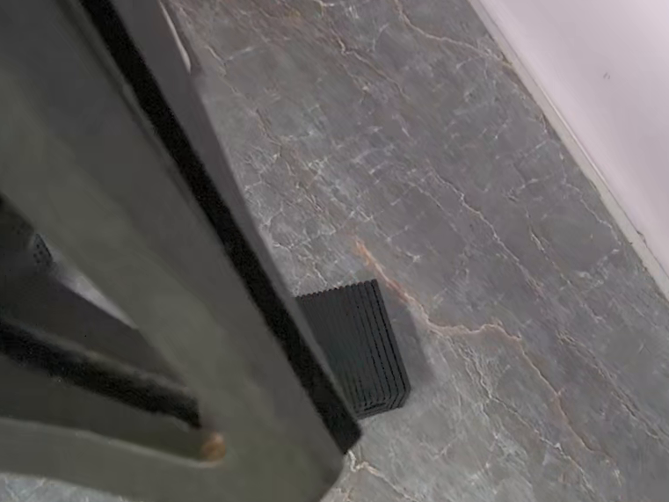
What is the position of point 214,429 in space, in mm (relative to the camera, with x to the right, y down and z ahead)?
(-16, 24, 89)

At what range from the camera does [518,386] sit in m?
0.349

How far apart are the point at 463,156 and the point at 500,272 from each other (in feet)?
0.298

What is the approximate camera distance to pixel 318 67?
45.7cm

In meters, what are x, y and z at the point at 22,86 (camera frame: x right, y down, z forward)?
(-0.029, -0.014, 0.066)

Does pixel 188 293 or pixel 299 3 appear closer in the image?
pixel 188 293

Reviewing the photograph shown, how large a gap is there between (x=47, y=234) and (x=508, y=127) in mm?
425

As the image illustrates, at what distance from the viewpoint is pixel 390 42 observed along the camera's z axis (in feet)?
1.570

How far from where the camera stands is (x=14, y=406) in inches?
3.36

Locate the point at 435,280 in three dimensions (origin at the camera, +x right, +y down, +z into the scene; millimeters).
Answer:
(68, 18, 379)

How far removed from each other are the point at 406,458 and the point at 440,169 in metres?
0.196

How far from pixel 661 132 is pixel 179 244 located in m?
0.418

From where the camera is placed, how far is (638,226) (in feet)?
1.378

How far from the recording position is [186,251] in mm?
77

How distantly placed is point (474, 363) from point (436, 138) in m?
0.165

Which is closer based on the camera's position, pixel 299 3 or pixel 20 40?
pixel 20 40

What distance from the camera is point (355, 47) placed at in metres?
0.472

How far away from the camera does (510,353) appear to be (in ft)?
1.177

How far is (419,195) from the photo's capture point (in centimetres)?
41.1

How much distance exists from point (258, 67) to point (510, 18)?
22.1 centimetres
